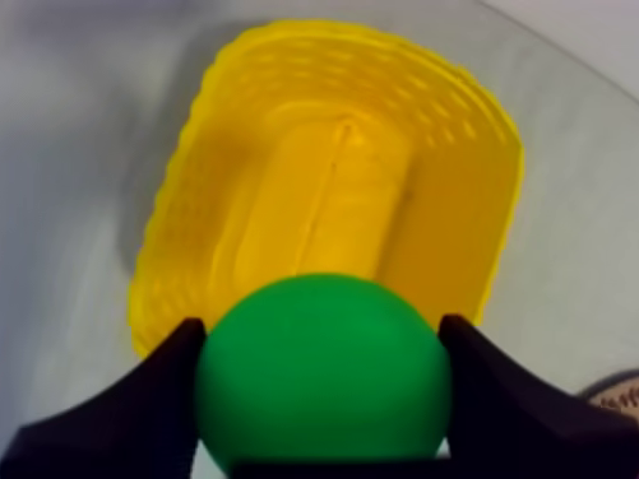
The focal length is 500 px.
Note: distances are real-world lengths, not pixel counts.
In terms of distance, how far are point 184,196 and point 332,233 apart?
0.131 meters

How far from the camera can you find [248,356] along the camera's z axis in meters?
0.116

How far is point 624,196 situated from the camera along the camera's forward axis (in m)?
0.401

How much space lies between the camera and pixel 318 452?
107mm

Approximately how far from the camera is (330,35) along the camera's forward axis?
26.4 centimetres

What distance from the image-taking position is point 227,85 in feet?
0.904

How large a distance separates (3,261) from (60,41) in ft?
0.623

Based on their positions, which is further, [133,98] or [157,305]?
[133,98]

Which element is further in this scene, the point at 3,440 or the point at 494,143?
the point at 3,440

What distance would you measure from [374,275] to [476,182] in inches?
4.40

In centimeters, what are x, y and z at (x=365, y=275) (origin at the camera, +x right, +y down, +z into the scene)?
(3.5, 2.7, 37.3)

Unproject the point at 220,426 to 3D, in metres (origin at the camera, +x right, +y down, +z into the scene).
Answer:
(-0.025, 0.046, 0.115)

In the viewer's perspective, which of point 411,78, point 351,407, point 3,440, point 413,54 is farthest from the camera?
point 3,440

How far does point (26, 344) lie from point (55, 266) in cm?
7.3

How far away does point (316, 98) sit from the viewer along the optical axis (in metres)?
0.352

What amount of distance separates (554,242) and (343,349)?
1.132ft

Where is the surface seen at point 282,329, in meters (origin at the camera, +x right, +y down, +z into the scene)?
(-0.009, 0.022, 0.117)

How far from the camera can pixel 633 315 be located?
0.406 meters

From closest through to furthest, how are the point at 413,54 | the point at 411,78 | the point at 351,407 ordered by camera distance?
the point at 351,407
the point at 413,54
the point at 411,78

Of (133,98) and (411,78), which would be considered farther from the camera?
(133,98)

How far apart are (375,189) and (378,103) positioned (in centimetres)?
6.4

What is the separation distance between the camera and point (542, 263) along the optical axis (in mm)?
395

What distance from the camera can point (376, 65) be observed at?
29.1cm
